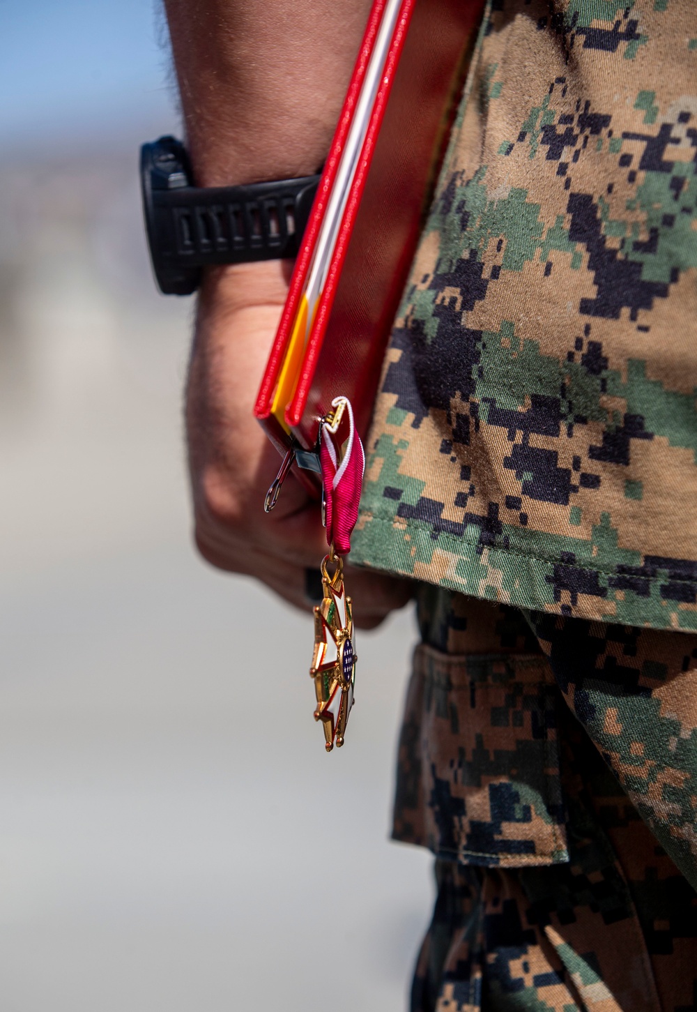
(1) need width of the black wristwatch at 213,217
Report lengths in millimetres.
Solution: 54 millimetres
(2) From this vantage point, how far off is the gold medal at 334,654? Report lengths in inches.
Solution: 17.7 inches
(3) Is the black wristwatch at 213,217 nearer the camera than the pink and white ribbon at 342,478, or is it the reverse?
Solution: the pink and white ribbon
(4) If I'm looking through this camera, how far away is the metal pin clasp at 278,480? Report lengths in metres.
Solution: 0.460 metres
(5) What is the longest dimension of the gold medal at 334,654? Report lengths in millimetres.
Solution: 63 millimetres
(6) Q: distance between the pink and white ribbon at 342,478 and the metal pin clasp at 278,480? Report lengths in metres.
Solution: 0.023 metres
